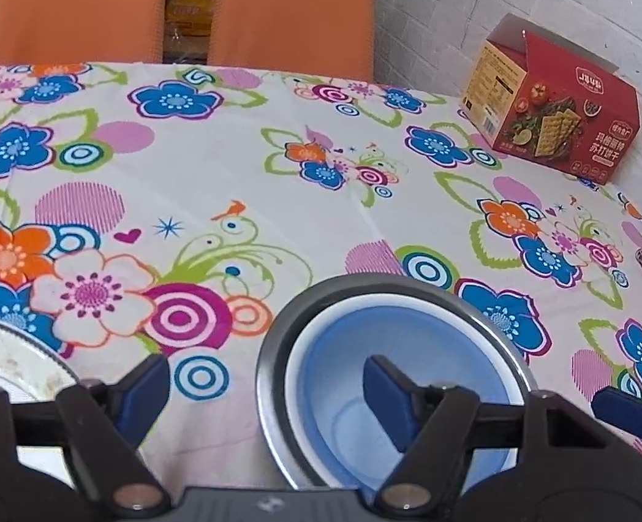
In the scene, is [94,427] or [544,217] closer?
[94,427]

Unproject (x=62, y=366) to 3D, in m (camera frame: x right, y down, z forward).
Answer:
(-0.100, 0.042, 0.154)

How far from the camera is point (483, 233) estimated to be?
15.08 inches

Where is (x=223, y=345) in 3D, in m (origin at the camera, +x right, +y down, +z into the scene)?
(-0.050, 0.044, 0.233)

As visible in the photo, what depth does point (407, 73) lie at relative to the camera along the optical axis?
3.508 feet

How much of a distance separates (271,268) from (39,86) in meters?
0.318

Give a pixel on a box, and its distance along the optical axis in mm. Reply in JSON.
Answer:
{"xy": [551, 116], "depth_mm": 495}

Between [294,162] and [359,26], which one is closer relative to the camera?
[294,162]

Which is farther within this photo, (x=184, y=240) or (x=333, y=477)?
(x=184, y=240)

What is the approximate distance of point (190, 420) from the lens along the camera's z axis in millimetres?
198

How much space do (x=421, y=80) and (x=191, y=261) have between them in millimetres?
927

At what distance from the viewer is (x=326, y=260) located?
304 mm

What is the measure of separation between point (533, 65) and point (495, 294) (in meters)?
0.305

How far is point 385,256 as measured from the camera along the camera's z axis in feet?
1.060

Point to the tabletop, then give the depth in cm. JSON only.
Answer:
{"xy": [260, 164], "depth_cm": 36.2}

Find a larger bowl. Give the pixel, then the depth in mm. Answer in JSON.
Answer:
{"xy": [383, 290], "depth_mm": 231}

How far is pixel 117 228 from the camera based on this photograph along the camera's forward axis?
270 mm

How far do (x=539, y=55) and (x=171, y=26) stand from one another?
0.899 m

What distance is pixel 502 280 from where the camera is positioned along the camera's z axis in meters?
0.343

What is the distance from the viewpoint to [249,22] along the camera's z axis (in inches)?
32.81

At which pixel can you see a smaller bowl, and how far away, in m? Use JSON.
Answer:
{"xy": [338, 366], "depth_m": 0.214}
